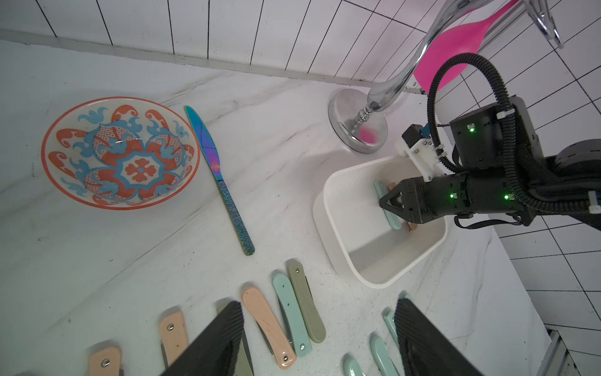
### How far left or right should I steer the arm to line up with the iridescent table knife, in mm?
I'd say 129 mm to the left.

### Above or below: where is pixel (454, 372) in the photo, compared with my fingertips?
In the photo, pixel (454, 372) is below the fingertips.

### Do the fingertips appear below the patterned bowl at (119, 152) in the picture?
Yes.

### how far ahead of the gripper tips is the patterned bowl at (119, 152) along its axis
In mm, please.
176 mm from the fingertips.

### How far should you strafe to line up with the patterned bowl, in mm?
224 mm to the left, approximately.

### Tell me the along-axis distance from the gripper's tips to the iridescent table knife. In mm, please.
That'd be 209 mm.

